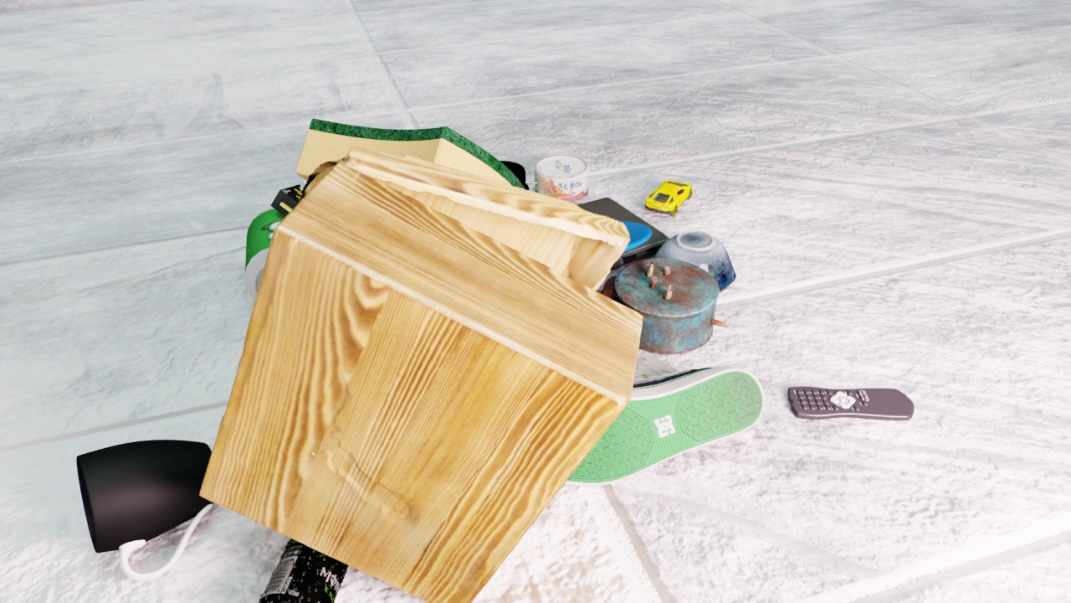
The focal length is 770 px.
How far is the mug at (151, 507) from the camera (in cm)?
65.9
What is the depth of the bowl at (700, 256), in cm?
99.0
